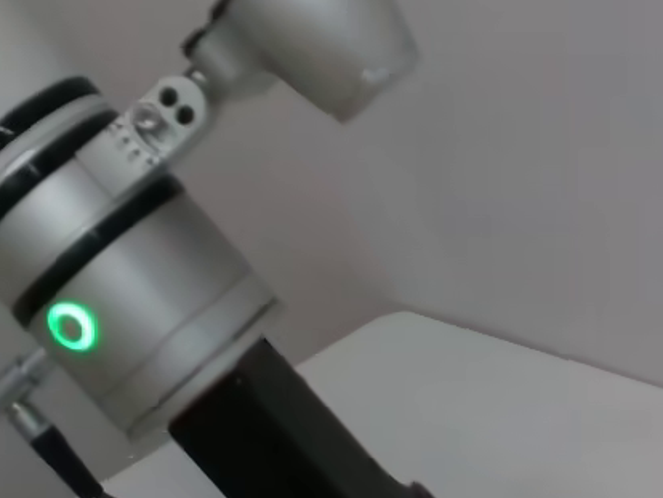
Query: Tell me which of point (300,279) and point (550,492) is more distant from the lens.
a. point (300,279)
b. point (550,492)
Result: a
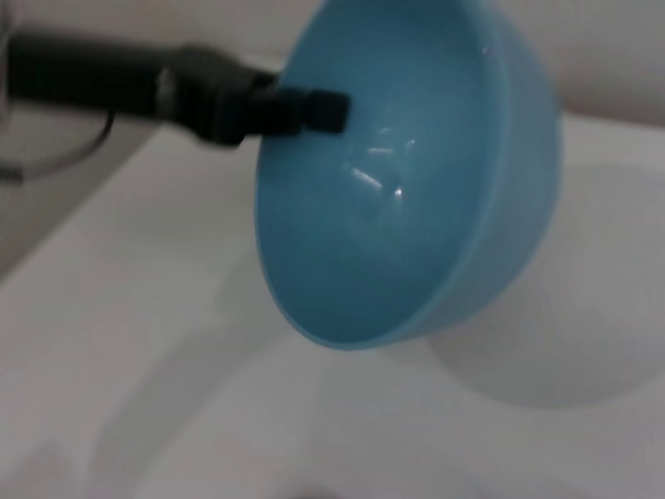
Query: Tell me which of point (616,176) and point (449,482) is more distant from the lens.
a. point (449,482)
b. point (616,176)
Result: b
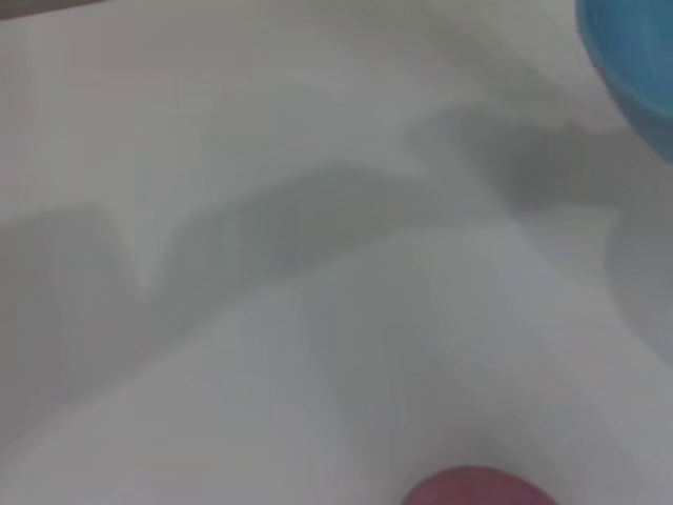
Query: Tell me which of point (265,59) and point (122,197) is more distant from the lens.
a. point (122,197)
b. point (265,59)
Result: b
